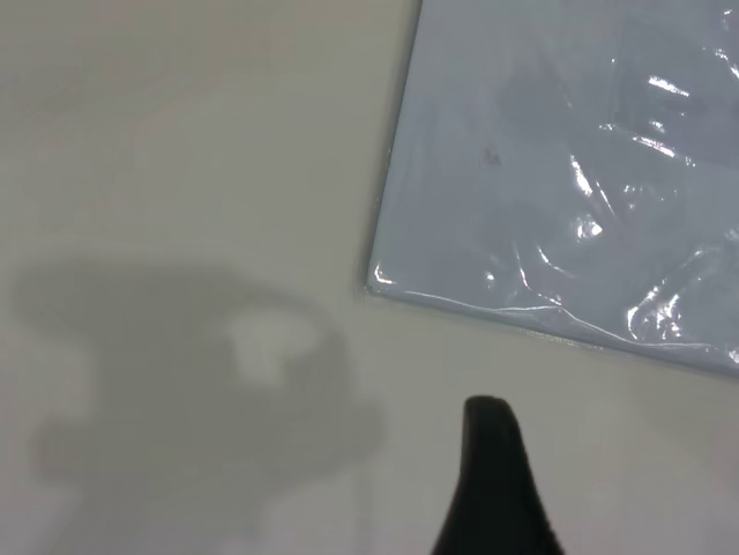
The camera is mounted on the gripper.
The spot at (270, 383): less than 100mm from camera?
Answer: nope
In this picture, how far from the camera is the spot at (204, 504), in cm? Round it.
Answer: I'd estimate 32cm.
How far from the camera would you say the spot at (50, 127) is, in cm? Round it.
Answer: It's 32cm away.
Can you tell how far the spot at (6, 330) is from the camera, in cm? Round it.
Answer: I'd estimate 31cm.
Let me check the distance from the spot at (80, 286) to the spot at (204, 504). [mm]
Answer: Approximately 113mm.
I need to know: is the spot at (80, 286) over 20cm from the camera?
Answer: yep
